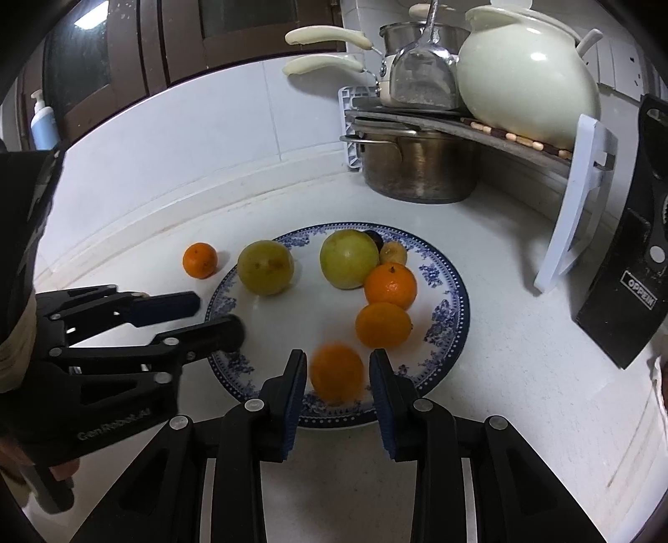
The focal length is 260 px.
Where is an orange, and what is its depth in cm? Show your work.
Pixel: (390, 283)
Edges: (365, 280), (416, 288)
Span in the image = √((416 - 365)² + (288 - 280)²) = 52 px
Actual span ≈ 3.8 cm
Depth = focal length · actual span / span in the image = 260 · 3.8 / 52 = 19.0 cm
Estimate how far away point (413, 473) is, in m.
0.110
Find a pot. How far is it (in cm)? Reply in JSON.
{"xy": [423, 166], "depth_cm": 30.0}
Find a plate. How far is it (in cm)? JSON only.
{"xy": [312, 313], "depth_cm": 20.4}
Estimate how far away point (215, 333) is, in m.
0.127
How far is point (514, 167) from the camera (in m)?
0.320
